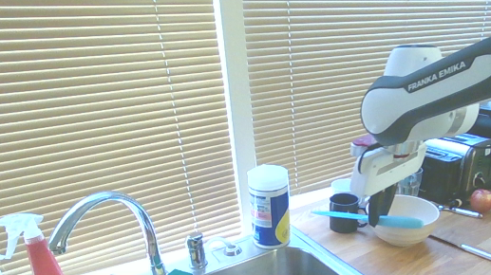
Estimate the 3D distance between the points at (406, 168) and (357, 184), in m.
0.14
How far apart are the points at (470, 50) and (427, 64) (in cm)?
17.0
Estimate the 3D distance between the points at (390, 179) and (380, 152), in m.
0.07
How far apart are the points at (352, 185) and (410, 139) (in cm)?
16.0
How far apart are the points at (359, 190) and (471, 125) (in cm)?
20.3
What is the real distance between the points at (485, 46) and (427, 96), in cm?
8.3
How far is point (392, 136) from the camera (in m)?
0.53
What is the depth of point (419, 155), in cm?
75.3
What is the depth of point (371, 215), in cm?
77.5
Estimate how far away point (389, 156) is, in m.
0.68
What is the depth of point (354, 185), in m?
0.67
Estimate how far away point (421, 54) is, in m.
0.58
